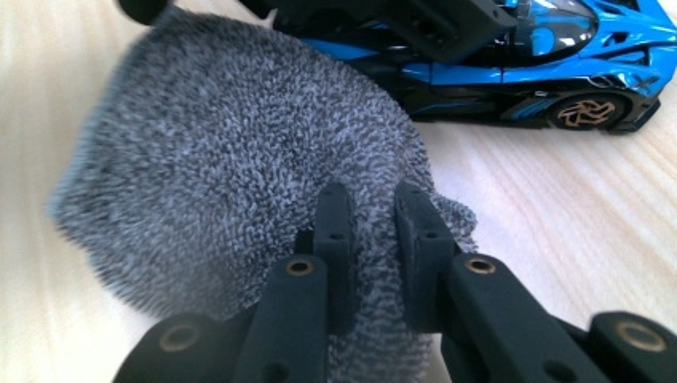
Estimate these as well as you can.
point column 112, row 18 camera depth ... 21.5 cm
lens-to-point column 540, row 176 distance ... 13.1 cm
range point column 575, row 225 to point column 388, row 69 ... 8.7 cm
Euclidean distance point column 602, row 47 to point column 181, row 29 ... 14.7 cm
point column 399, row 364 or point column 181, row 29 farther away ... Point column 181, row 29
